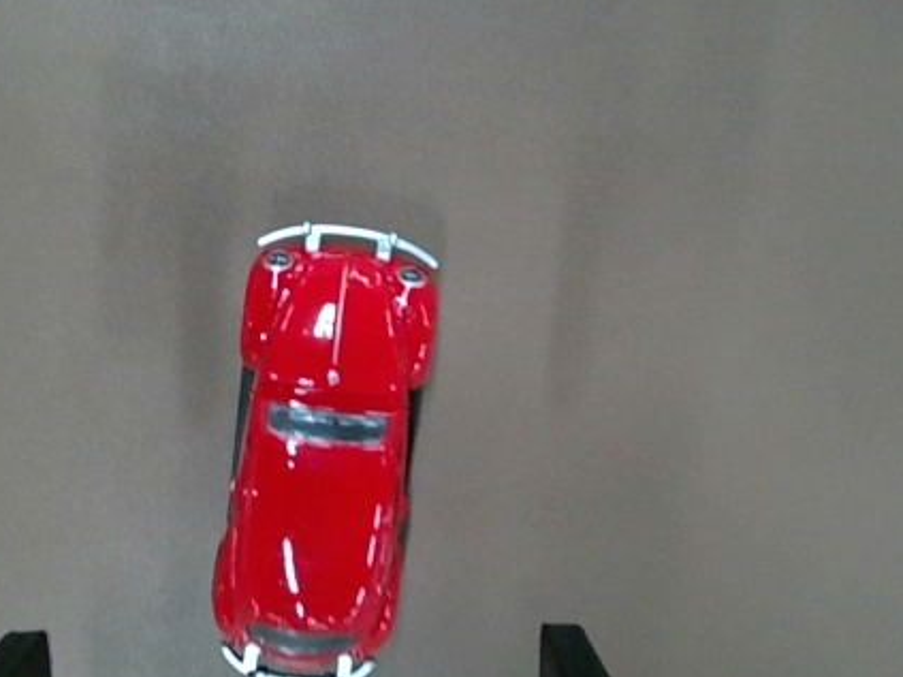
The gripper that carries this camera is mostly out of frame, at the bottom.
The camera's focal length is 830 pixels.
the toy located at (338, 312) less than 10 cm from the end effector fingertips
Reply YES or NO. YES
